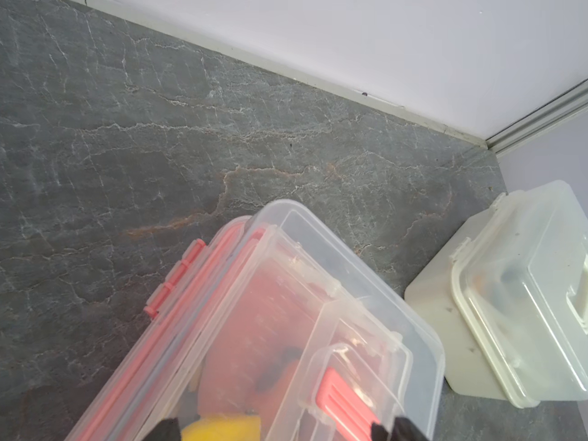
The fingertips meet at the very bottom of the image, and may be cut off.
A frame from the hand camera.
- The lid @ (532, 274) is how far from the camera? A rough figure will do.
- approximately 267 mm
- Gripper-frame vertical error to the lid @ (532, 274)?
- down by 41 mm
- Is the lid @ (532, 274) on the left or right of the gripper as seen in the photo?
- right
